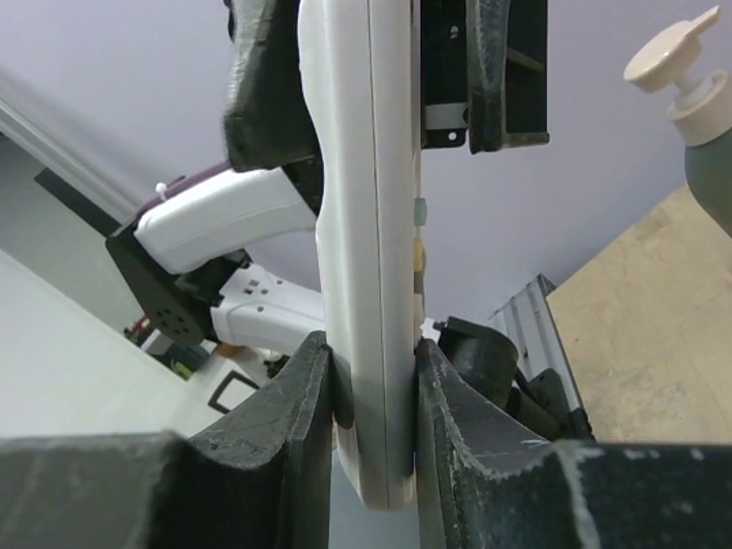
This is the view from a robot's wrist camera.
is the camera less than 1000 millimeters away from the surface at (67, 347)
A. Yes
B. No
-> B
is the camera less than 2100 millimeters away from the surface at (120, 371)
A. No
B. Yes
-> A
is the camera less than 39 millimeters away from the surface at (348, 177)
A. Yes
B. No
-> B
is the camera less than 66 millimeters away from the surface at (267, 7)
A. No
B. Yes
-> A
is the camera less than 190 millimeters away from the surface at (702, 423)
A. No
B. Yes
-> A
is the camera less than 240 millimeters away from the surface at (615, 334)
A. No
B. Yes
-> A
